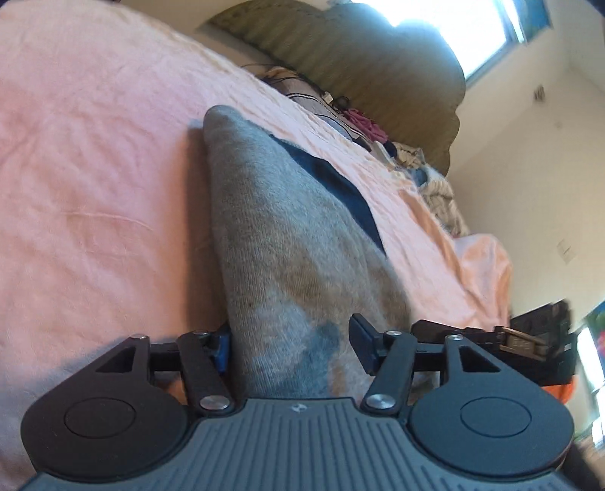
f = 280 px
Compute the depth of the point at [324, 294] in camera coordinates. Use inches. 6 in
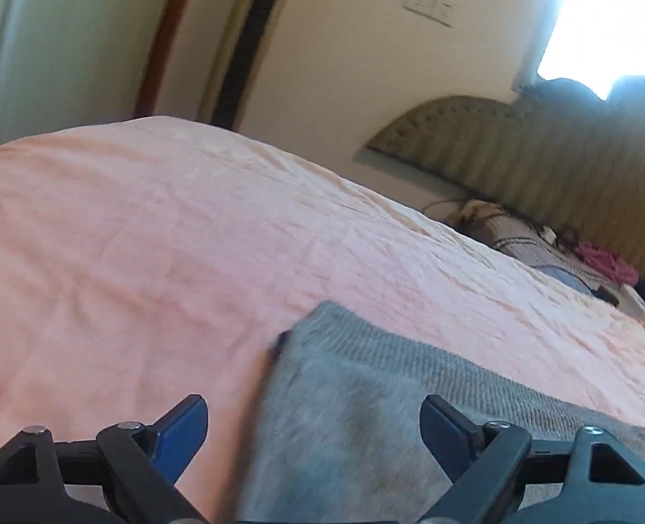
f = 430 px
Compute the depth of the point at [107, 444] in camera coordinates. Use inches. 3 in
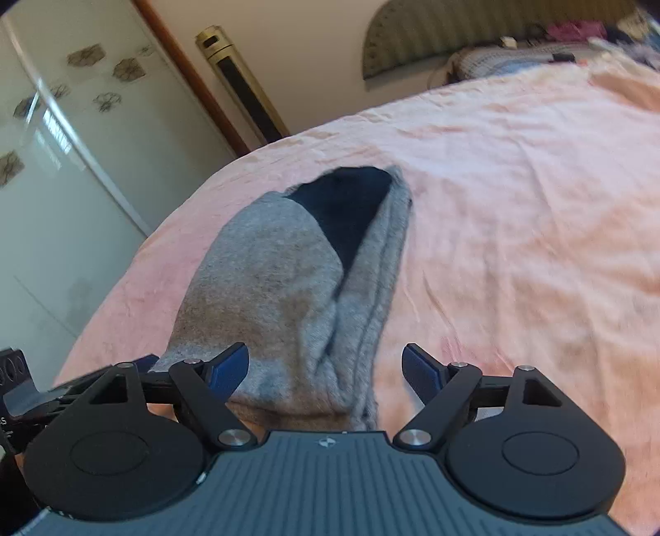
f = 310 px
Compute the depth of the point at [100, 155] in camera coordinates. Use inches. 33 in
